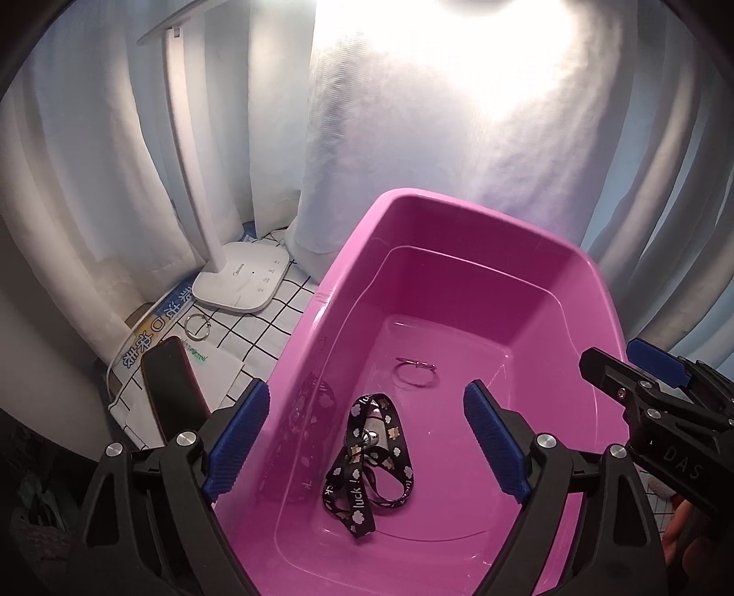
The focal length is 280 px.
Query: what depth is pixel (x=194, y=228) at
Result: 13.3 inches
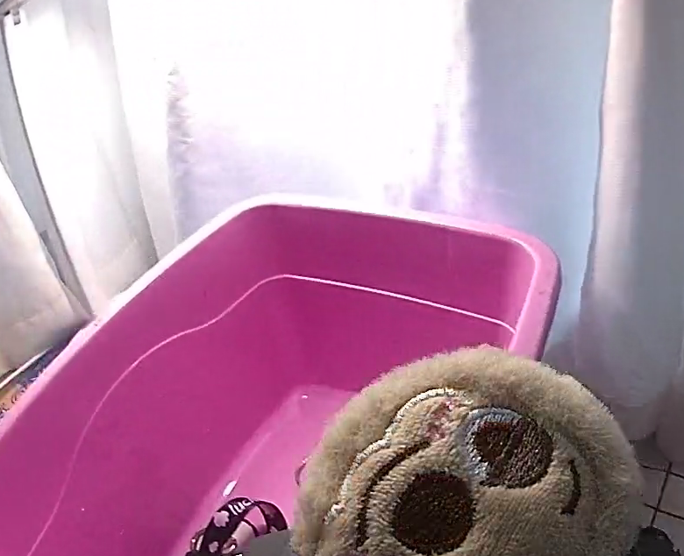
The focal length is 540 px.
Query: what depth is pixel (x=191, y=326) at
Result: 15.1 inches
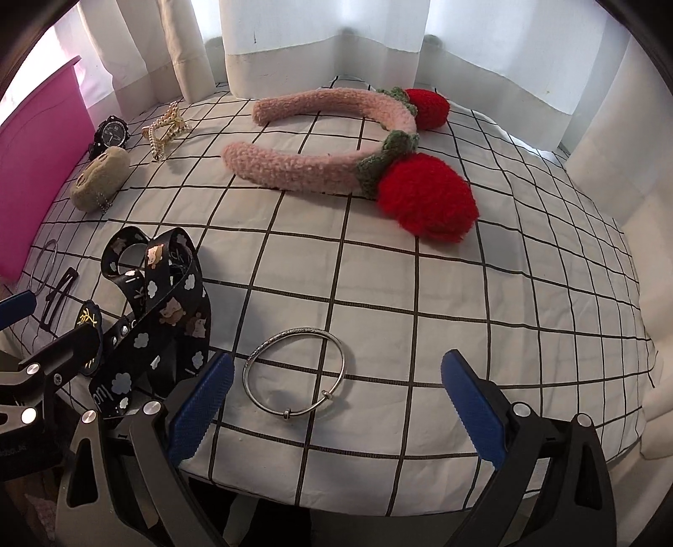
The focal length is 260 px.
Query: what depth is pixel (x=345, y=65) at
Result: 10.2 inches
